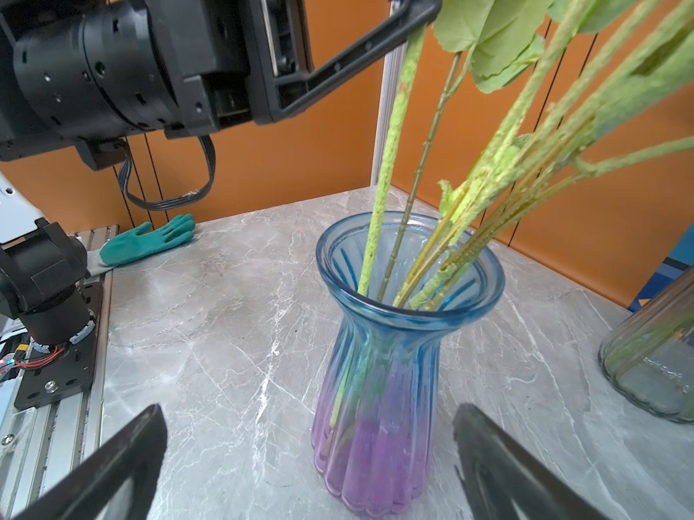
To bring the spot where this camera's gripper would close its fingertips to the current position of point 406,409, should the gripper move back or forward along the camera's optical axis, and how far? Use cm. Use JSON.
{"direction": "forward", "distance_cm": 10.3}

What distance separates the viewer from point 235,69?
113mm

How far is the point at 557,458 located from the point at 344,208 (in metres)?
0.56

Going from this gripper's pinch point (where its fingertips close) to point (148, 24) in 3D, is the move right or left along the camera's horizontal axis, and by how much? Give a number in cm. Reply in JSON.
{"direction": "left", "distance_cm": 7.5}

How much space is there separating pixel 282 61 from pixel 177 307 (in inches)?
16.05

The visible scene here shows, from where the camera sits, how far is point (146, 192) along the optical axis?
23.70 inches

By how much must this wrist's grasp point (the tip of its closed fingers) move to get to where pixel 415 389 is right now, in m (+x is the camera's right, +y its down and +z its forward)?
(0.053, 0.027, 0.097)

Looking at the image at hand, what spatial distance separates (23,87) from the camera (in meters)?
0.13

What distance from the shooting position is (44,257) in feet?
0.92

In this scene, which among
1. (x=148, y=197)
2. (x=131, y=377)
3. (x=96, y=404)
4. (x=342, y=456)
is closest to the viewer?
(x=342, y=456)

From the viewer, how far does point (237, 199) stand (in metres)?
0.72

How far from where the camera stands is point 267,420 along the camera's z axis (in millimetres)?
308

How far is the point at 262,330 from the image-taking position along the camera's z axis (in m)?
0.40

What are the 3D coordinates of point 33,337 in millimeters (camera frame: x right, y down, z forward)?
(-389, 90, 315)

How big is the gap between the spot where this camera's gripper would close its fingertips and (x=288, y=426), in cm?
24.6

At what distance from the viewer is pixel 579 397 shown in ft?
1.25

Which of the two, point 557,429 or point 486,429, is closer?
point 486,429

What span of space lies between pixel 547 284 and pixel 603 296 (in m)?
0.11

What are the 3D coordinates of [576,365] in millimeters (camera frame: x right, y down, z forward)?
(290, 126, 419)

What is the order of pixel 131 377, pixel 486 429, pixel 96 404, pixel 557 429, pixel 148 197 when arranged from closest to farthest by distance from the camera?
pixel 486 429
pixel 96 404
pixel 131 377
pixel 557 429
pixel 148 197

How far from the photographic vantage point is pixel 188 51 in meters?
0.10

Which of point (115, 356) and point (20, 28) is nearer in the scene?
point (20, 28)

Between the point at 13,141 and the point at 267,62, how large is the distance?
0.516 ft

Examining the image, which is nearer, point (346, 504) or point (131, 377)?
point (346, 504)

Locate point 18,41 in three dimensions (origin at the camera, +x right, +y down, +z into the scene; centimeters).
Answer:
(-16.9, -10.5, 12.7)

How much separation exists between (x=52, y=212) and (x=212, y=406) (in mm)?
560

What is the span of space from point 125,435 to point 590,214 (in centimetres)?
68.9
